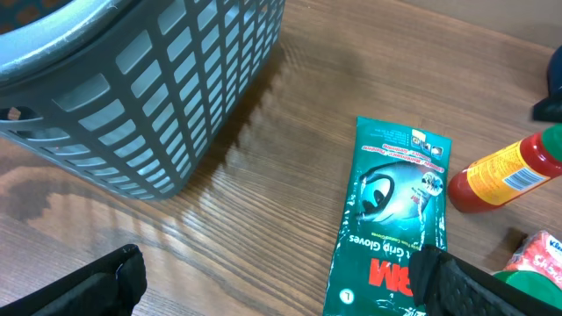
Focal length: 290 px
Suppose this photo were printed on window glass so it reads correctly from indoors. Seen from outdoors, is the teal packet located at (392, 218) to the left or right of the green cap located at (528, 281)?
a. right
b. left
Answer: a. right
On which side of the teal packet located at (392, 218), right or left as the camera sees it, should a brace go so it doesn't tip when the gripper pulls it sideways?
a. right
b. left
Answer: b. left
